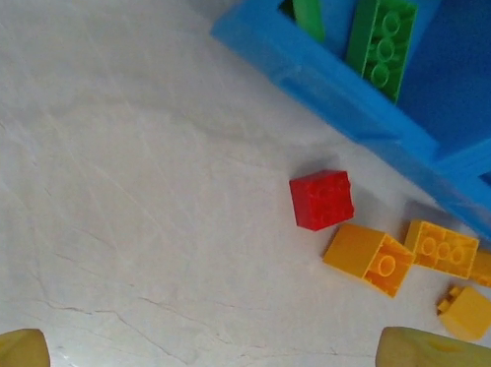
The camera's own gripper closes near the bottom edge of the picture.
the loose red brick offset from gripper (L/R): right by 6.9 cm
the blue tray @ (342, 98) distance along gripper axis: 12.9 cm
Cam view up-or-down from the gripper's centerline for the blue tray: up
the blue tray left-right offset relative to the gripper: right by 6.7 cm
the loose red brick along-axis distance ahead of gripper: 14.5 cm
